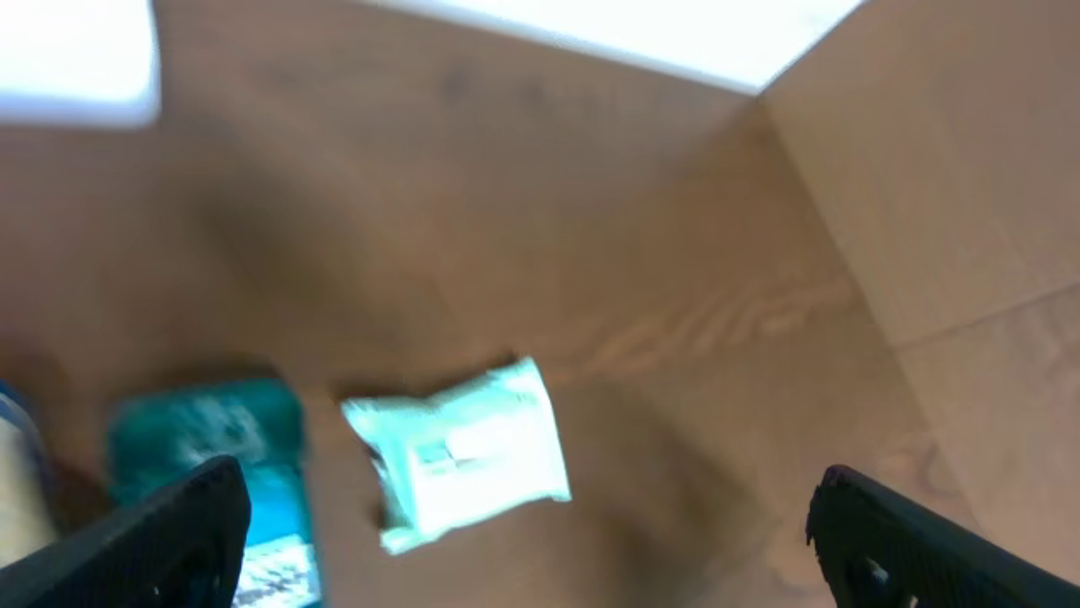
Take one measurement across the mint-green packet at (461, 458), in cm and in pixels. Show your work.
Physical size ≈ 7.3 cm
Endpoints: (442, 392), (480, 520)
Size in pixels = √((480 - 442)² + (520 - 392)²) = 134 px
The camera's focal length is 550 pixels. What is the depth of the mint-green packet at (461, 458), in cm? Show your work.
Depth = focal length × physical size / size in pixels = 550 × 7.3 / 134 = 30.0 cm
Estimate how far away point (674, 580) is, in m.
0.376
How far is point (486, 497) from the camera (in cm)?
30.1
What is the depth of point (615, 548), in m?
0.360
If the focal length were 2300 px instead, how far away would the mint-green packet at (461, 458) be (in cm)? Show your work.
Depth = focal length × physical size / size in pixels = 2300 × 7.3 / 134 = 125.3 cm
